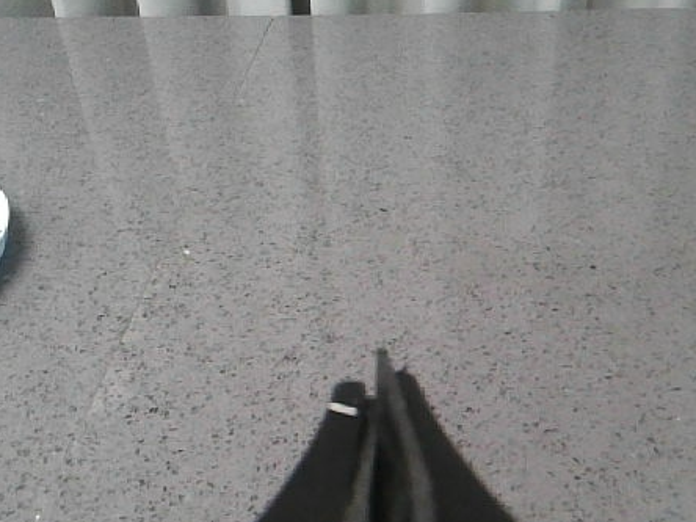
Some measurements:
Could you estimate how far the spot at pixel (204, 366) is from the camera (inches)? approximately 14.2 inches
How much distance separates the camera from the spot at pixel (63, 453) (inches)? approximately 12.7 inches
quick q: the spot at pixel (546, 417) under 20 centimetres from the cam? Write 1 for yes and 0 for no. 0
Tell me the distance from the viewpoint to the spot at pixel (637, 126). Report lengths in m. approximately 0.531 metres
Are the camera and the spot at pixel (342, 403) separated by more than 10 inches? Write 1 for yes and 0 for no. 0
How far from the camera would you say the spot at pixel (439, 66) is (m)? approximately 0.636 metres
